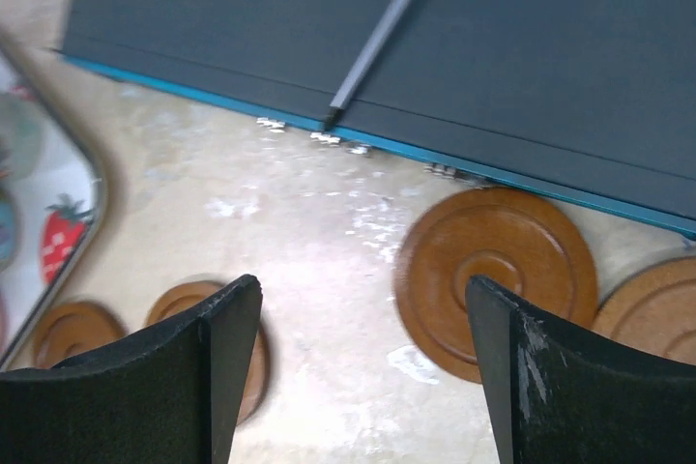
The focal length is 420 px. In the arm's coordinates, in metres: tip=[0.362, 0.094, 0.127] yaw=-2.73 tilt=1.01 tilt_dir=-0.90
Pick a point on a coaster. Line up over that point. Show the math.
Coaster: pixel (494, 232)
Going straight down, the gripper lands at: (430, 275)
Error right in the image ≈ 0.036 m
Error up in the image ≈ 0.025 m
Image right, in the arm's axes = (cos(yaw), sin(yaw)) = (cos(-2.73), sin(-2.73)) = (-0.916, -0.400)
Image up, in the arm's axes = (-sin(yaw), cos(yaw)) = (0.400, -0.916)
Move = error right × image right + error up × image up = 0.036 × (-0.916, -0.400) + 0.025 × (0.400, -0.916) = (-0.023, -0.037) m
Goal = tip + move = (0.362, 0.094) + (-0.023, -0.037) = (0.339, 0.057) m
Distance to move = √((-0.023)² + (-0.037)²) = 0.044 m
Lined up to begin with (within 0.02 m)? 0.044 ≥ 0.02, so no
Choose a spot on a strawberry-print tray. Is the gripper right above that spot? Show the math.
Strawberry-print tray: pixel (59, 197)
Going straight down, the gripper lands at: (430, 275)
Error right in the image ≈ -0.320 m
Error up in the image ≈ 0.064 m
Image right, in the arm's axes = (cos(yaw), sin(yaw)) = (cos(-2.73), sin(-2.73)) = (-0.916, -0.400)
Image up, in the arm's axes = (-sin(yaw), cos(yaw)) = (0.400, -0.916)
Move = error right × image right + error up × image up = -0.320 × (-0.916, -0.400) + 0.064 × (0.400, -0.916) = (0.319, 0.069) m
Goal = tip + move = (0.362, 0.094) + (0.319, 0.069) = (0.681, 0.163) m
Distance to move = √(0.319² + 0.069²) = 0.326 m
Lined up (within 0.02 m)? 0.326 ≥ 0.02, so no
